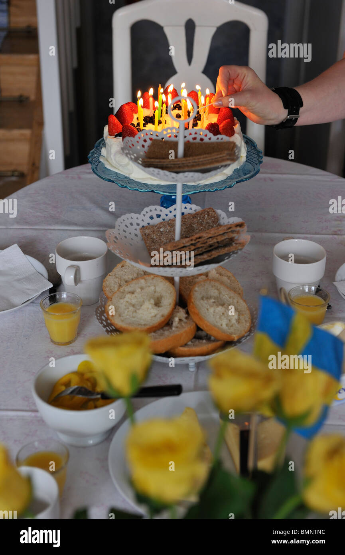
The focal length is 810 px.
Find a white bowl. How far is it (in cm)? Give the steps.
Location: (72, 419)
Edge pixels: (40, 370), (102, 440)
Apparent span = sqrt((102 - 40)**2 + (440 - 370)**2) = 94 px
True span ~ 12.1 cm
Depth = focal length * true span / apparent span = 810 * 12.1 / 94 = 104.3 cm
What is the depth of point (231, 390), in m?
0.726
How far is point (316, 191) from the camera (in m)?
1.827
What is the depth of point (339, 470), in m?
0.709
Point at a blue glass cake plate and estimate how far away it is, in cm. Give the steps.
Location: (171, 188)
Edge pixels: (97, 176), (257, 173)
Apparent span = sqrt((257 - 97)**2 + (176 - 173)**2) = 160 px
True span ~ 29.8 cm
Depth = focal length * true span / apparent span = 810 * 29.8 / 160 = 150.9 cm
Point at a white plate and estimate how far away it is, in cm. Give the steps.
Location: (163, 412)
Edge pixels: (109, 471), (212, 402)
Apparent span = sqrt((212 - 109)**2 + (471 - 402)**2) = 124 px
True span ~ 16.8 cm
Depth = focal length * true span / apparent span = 810 * 16.8 / 124 = 109.7 cm
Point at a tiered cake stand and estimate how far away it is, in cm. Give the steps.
Location: (155, 214)
Edge pixels: (155, 358), (180, 96)
Apparent span = sqrt((180 - 155)**2 + (358 - 96)**2) = 263 px
True span ~ 42.1 cm
Depth = focal length * true span / apparent span = 810 * 42.1 / 263 = 129.7 cm
